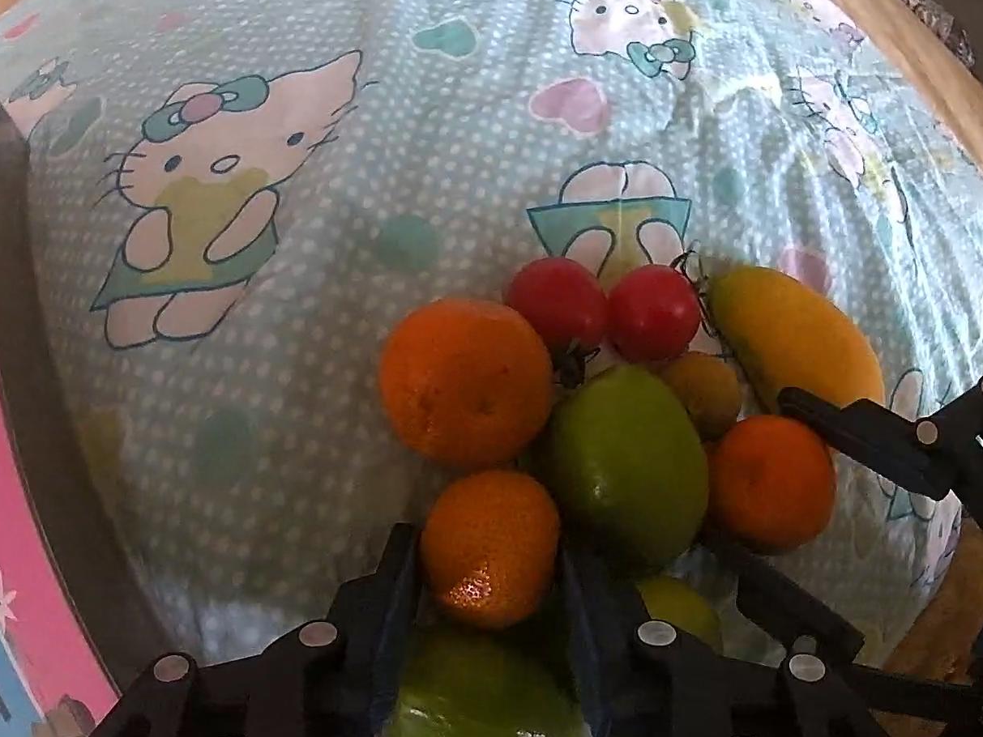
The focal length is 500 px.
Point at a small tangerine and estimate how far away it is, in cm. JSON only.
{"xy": [489, 547], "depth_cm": 10.4}
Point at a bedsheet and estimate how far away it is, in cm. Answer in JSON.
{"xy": [423, 101], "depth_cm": 15.3}
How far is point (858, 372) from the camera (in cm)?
13.9
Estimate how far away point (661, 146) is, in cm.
17.1
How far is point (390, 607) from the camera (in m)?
0.088
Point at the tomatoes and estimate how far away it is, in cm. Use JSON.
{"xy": [558, 302], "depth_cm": 13.3}
